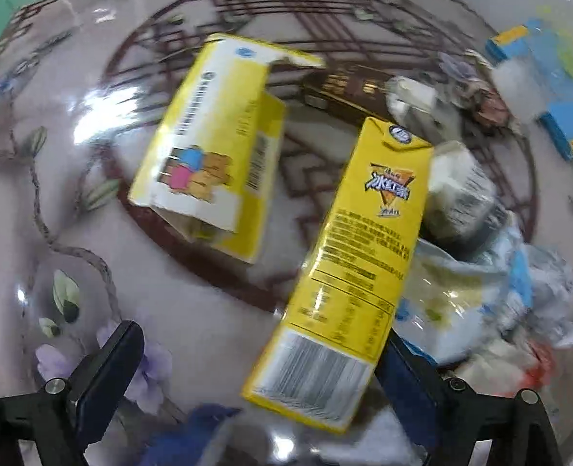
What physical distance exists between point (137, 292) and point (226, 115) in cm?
10.7

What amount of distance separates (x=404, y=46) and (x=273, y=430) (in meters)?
0.370

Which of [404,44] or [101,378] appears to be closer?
[101,378]

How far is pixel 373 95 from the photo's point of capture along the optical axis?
189mm

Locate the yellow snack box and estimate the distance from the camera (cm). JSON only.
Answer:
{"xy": [208, 147], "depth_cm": 13.9}

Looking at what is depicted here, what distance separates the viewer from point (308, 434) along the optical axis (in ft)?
0.432

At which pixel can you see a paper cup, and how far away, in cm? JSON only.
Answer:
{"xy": [456, 190], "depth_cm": 15.3}

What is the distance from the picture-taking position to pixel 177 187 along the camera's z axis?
13.0 centimetres

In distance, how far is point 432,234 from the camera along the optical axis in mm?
171

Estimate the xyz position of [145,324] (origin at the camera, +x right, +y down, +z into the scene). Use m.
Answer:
(-0.074, 0.049, 0.140)

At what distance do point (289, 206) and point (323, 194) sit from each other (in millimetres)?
24

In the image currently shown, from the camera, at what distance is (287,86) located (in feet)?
0.701

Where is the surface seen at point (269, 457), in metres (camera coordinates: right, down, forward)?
(-0.005, 0.118, 0.124)

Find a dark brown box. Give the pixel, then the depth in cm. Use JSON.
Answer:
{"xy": [348, 87], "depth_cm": 19.1}

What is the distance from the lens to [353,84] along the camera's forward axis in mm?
191

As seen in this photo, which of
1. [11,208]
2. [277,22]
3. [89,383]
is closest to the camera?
[89,383]

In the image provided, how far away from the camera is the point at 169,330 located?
0.141 m

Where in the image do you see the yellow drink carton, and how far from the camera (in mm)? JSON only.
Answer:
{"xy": [354, 269], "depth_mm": 99}

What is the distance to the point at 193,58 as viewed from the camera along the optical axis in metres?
0.216

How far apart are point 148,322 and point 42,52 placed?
0.346 metres

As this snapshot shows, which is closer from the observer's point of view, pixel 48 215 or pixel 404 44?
pixel 48 215

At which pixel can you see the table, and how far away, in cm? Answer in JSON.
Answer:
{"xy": [15, 220], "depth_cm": 14.5}
